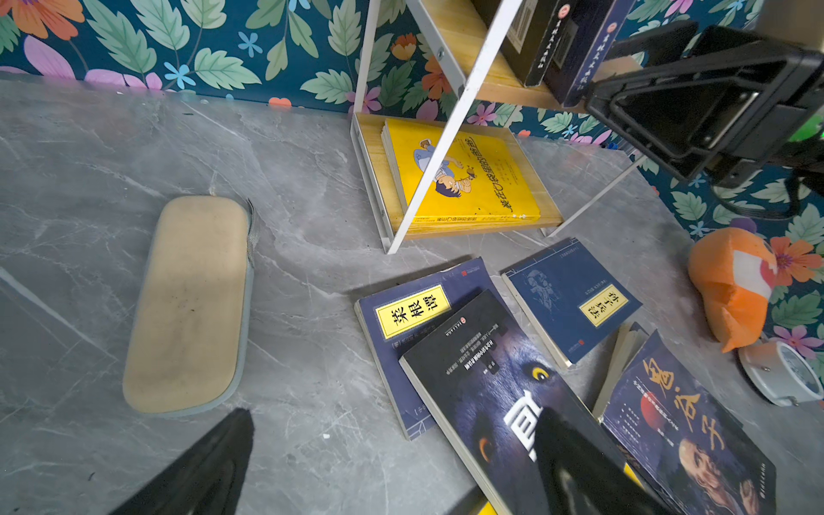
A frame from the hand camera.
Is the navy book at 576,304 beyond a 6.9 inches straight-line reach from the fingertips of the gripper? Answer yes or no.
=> Yes.
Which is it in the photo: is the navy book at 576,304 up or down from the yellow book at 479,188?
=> down
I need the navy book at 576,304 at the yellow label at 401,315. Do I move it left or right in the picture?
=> left
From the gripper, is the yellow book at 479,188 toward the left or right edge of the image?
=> right
